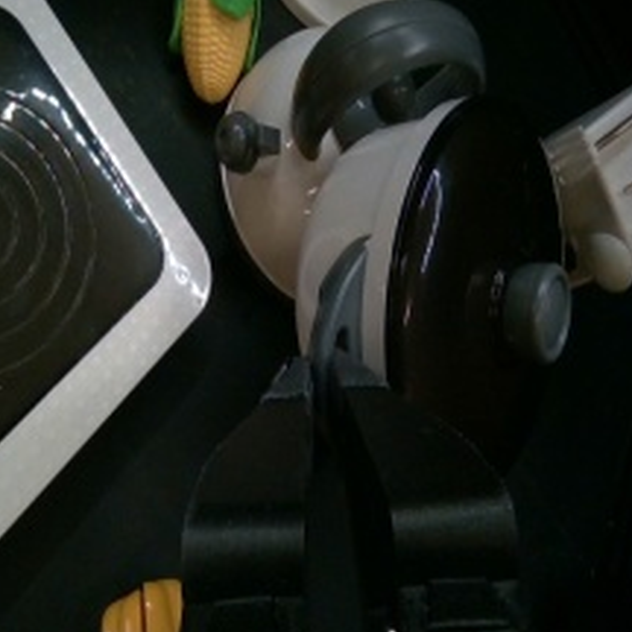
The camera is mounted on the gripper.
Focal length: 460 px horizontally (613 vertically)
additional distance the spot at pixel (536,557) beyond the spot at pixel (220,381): 9cm
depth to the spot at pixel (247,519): 7cm
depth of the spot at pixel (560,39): 49cm
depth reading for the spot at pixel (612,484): 38cm
